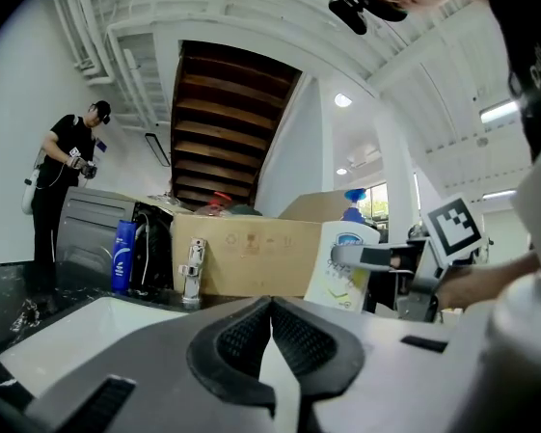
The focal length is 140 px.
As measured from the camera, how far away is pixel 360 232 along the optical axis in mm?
193

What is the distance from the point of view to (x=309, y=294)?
0.210 metres

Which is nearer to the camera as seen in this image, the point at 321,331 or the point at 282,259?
the point at 321,331

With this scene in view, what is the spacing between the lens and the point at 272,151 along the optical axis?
2206 millimetres

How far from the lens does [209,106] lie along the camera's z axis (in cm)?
140.9

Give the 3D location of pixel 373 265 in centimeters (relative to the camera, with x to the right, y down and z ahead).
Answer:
(11.8, 5.5, 14.1)

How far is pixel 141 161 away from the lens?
2354 millimetres

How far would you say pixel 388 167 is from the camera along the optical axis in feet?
4.097

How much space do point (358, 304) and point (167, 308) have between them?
0.399 m

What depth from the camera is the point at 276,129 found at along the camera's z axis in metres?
1.690

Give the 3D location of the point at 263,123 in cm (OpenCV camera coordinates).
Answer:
(-8.3, -113.6, 163.0)

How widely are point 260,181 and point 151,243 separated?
2106mm

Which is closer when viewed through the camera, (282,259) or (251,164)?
(282,259)

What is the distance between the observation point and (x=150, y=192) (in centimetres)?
281.2

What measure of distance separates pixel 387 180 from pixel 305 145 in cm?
92.5

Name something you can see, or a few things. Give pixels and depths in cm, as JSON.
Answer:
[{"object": "faucet", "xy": [191, 273], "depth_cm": 26.4}, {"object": "white pump bottle", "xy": [343, 270], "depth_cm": 18.8}]

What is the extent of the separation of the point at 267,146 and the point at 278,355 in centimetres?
202.3

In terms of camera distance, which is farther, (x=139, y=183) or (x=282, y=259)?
(x=139, y=183)
